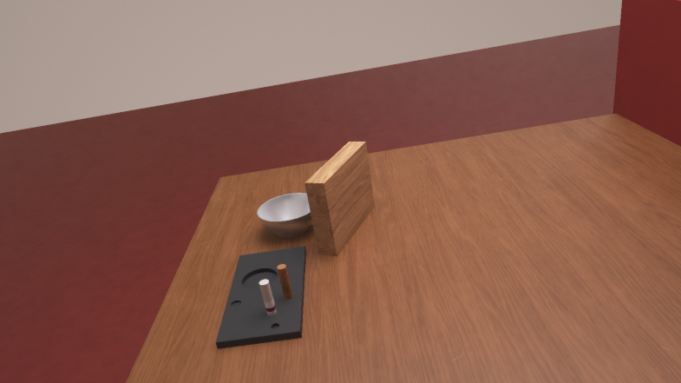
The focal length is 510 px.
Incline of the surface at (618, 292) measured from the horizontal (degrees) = 0
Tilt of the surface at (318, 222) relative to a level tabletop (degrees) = 90
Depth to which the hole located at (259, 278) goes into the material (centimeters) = 0.7
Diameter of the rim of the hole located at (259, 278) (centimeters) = 5.2
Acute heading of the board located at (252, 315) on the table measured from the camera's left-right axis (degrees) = 88
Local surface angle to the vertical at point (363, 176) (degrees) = 0
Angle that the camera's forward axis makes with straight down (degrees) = 66
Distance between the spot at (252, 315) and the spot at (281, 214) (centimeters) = 27.0
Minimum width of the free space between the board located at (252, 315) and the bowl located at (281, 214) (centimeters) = 3.6
